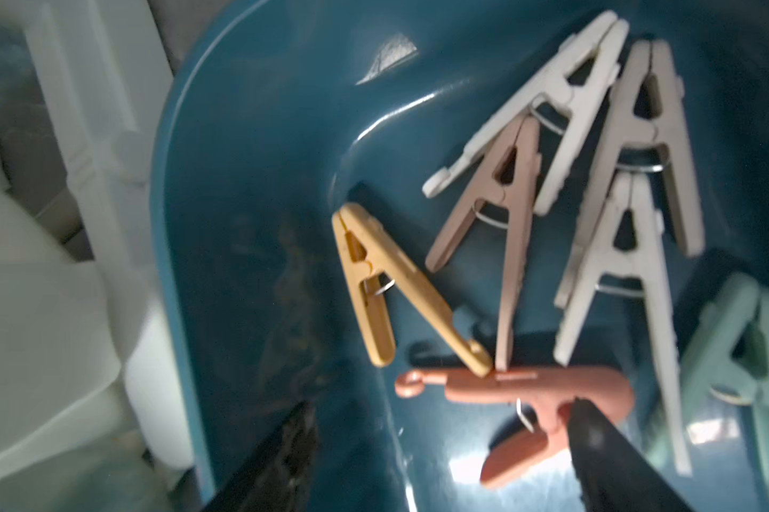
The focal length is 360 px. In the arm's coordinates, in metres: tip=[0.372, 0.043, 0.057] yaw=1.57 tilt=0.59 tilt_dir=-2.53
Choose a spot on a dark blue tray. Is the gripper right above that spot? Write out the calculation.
Dark blue tray: pixel (249, 138)
Spot straight below the gripper: (471, 371)
Offset right in the picture ~ -0.063 m
Offset up in the picture ~ 0.075 m
Picture right, in the arm's axes = (cos(yaw), sin(yaw)) = (cos(1.57), sin(1.57)) = (0.001, 1.000)
Picture up, in the arm's axes = (-sin(yaw), cos(yaw)) = (-1.000, 0.001)
Move = offset right * picture right + offset up * picture up = -0.063 * (0.001, 1.000) + 0.075 * (-1.000, 0.001) = (-0.075, -0.063) m
New position = tip + move = (0.372, 0.043) + (-0.075, -0.063) = (0.297, -0.020) m
Length of the move = sqrt((-0.075)**2 + (-0.063)**2) = 0.098 m
Lined up (within 0.02 m)? 0.098 >= 0.02, so no
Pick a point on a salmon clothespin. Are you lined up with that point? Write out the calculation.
Salmon clothespin: pixel (532, 393)
Spot straight below the gripper: (471, 371)
Offset right in the picture ~ 0.021 m
Offset up in the picture ~ -0.003 m
Picture right, in the arm's axes = (cos(yaw), sin(yaw)) = (cos(1.57), sin(1.57)) = (0.001, 1.000)
Picture up, in the arm's axes = (-sin(yaw), cos(yaw)) = (-1.000, 0.001)
Move = offset right * picture right + offset up * picture up = 0.021 * (0.001, 1.000) + (-0.003) * (-1.000, 0.001) = (0.003, 0.021) m
New position = tip + move = (0.372, 0.043) + (0.003, 0.021) = (0.375, 0.064) m
Length of the move = sqrt(0.003**2 + 0.021**2) = 0.021 m
Lined up (within 0.02 m)? 0.021 >= 0.02, so no
